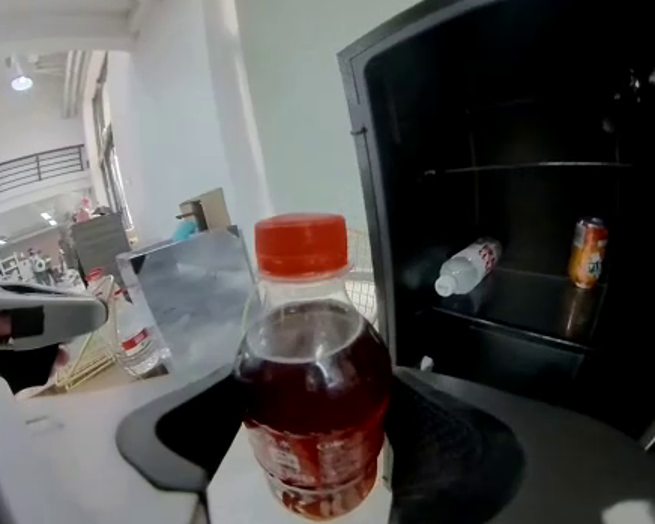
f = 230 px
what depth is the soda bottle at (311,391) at 7.9 cm
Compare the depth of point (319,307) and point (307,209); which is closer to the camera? Point (319,307)
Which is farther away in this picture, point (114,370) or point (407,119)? Point (114,370)
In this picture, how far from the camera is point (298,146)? 99.4 cm
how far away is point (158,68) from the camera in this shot 102.8 cm
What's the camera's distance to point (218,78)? 86.8 cm
